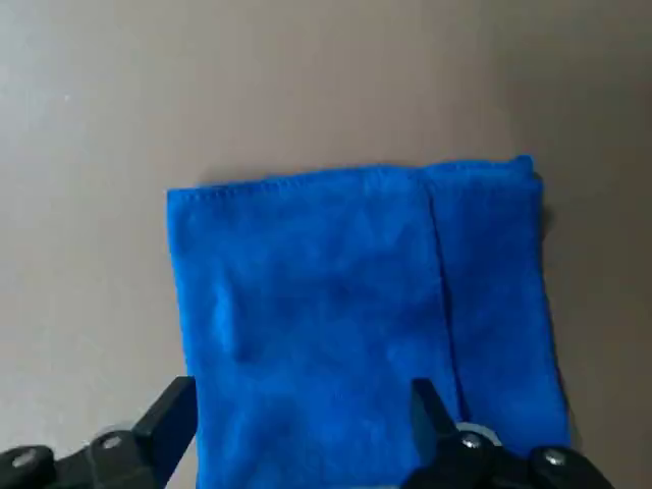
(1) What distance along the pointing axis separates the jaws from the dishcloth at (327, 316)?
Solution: 2.1cm
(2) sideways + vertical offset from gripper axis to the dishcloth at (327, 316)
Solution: Right 0.9cm / up 2.1cm
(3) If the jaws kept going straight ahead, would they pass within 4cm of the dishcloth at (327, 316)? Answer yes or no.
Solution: Yes
